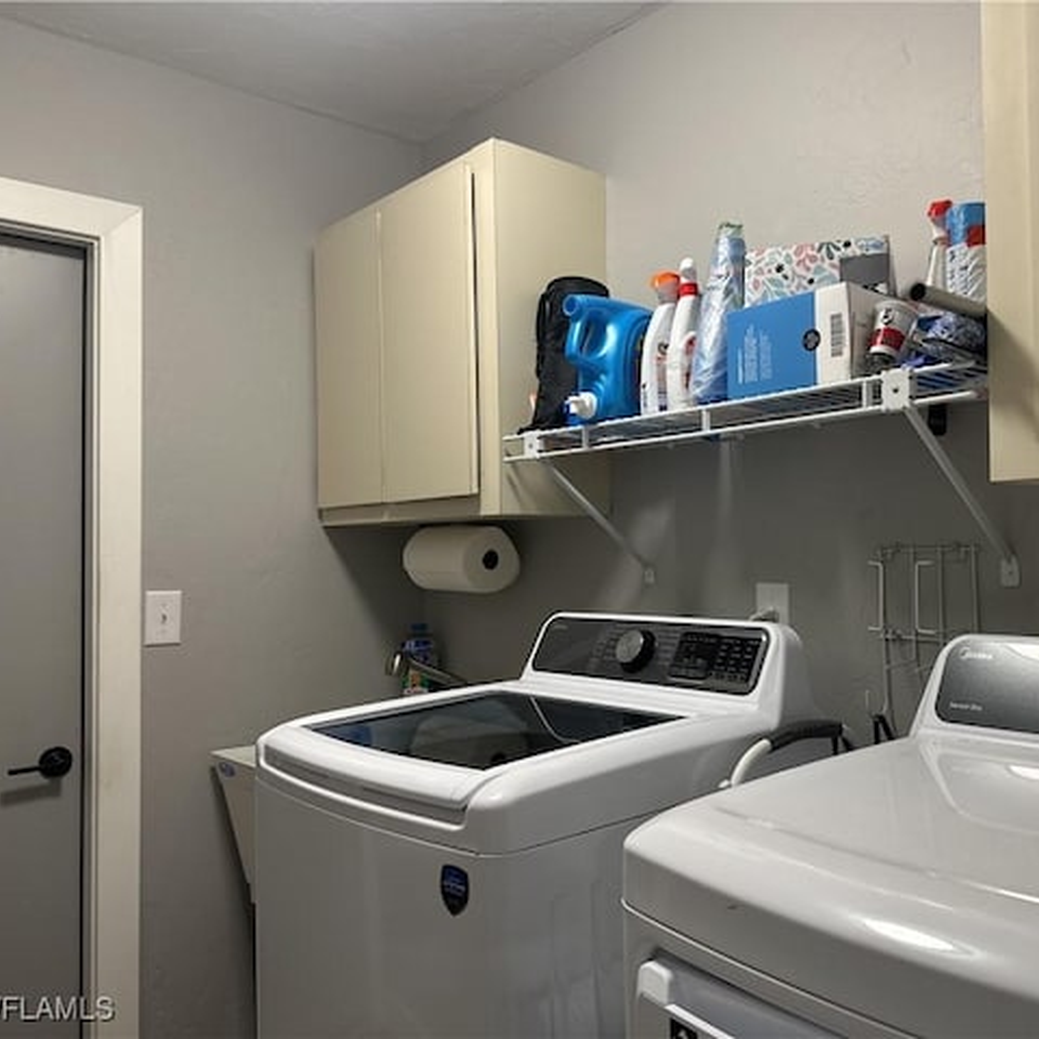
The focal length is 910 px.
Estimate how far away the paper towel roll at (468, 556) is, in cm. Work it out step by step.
Edges: (401, 561), (520, 561)
Actual span ≈ 29.4 cm
Apparent span = 520 − 401 = 119 px
Depth = focal length × actual span / apparent span = 910 × 29.4 / 119 = 224.8 cm
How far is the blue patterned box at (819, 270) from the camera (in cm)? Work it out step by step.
Edges: (744, 277), (892, 262)
Actual span ≈ 23.9 cm
Apparent span = √((892 − 744)² + (277 − 262)²) = 149 px
Depth = focal length × actual span / apparent span = 910 × 23.9 / 149 = 146.0 cm
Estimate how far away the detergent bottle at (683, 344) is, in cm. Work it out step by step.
Edges: (689, 258), (675, 411)
Actual span ≈ 27.2 cm
Apparent span = √((689 − 675)² + (411 − 258)²) = 154 px
Depth = focal length × actual span / apparent span = 910 × 27.2 / 154 = 160.7 cm
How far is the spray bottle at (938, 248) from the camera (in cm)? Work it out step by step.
Edges: (940, 198), (933, 286)
Actual span ≈ 12.5 cm
Apparent span = √((940 − 933)² + (286 − 198)²) = 88 px
Depth = focal length × actual span / apparent span = 910 × 12.5 / 88 = 129.3 cm
